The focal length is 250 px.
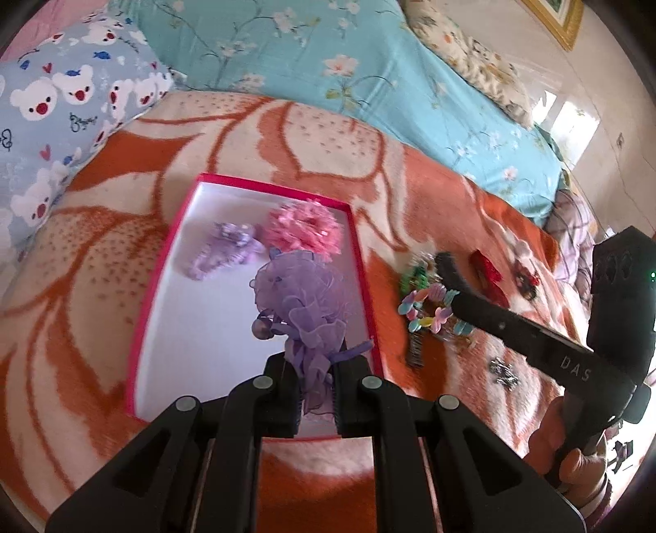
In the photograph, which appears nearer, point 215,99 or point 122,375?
point 122,375

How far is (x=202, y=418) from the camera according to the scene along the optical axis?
0.217 feet

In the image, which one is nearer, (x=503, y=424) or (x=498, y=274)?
(x=503, y=424)

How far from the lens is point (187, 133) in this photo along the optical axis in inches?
13.51

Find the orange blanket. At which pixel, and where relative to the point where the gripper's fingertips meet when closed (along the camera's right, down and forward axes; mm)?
(410, 197), offset (191, -178, 338)

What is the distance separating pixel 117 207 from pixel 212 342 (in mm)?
218

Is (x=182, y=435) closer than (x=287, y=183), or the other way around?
(x=182, y=435)

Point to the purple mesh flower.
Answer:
(304, 299)

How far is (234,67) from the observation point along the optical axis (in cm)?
36.2

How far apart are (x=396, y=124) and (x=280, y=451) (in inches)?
23.49

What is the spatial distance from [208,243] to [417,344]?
28.0cm

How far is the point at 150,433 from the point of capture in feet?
0.164

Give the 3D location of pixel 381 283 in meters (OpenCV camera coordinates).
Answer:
(0.089, 0.020, 0.330)

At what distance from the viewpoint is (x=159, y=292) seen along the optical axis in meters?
0.206

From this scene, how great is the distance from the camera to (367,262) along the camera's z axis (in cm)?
33.8

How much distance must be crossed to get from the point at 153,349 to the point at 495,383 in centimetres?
40.5

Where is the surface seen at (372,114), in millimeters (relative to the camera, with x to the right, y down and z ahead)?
(122, -329, 458)

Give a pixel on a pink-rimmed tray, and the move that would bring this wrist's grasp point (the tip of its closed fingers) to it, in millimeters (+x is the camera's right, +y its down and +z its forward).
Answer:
(158, 283), offset (-145, -21, 72)

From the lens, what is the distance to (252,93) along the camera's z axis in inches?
16.14

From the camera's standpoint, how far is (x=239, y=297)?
0.240 metres
